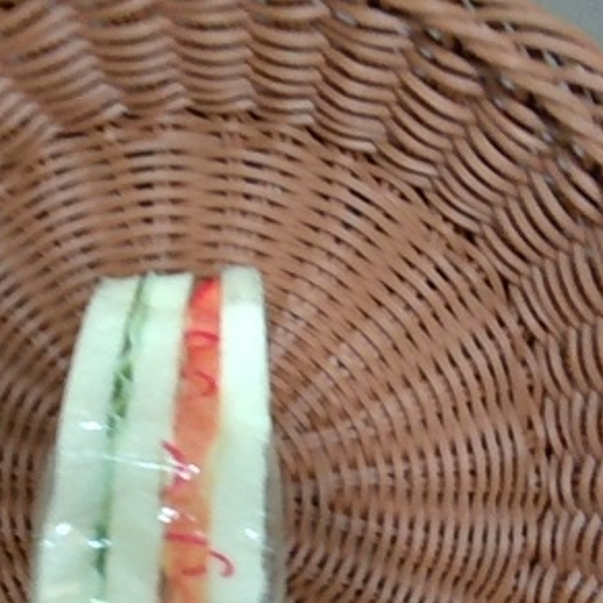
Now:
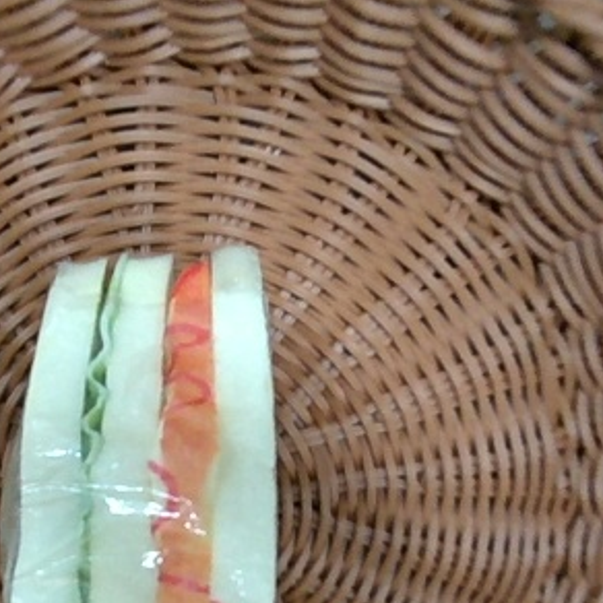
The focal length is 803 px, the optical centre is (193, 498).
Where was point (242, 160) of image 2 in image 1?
[247, 196]
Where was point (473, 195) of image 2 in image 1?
[450, 226]
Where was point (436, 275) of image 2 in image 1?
[418, 296]
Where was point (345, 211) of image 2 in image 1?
[338, 241]
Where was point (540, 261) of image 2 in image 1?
[509, 283]
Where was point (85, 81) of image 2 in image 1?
[108, 128]
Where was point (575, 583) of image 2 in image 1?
[546, 568]
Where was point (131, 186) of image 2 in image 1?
[149, 220]
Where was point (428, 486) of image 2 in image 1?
[414, 482]
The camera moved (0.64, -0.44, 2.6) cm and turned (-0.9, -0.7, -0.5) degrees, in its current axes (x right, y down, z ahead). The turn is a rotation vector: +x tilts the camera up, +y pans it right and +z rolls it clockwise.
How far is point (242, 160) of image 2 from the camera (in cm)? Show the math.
Match in image 1: (247, 196)
Lens distortion: small
Corrected for the turn = (247, 196) rotated by (0.9, 0.7, 0.5) degrees = (260, 182)
Shift in y = 182 - 160 = 22 px
Pixels from centre = 182 - 498 = -316 px
Depth = (focal length * move down - pixels from centre * move ahead) / shift = (803 * (-0.44) - (-316) * 2.6) / 22 = (-353.32 - (-821.6)) / 22 = 468.28 / 22 = 21.3 cm
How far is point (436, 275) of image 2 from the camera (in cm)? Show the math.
Match in image 1: (418, 296)
Lens distortion: small
Corrected for the turn = (418, 296) rotated by (0.9, 0.7, 0.5) degrees = (431, 284)
Shift in y = 284 - 275 = 9 px, too small to triangulate
Depth ≈ 20.8 cm
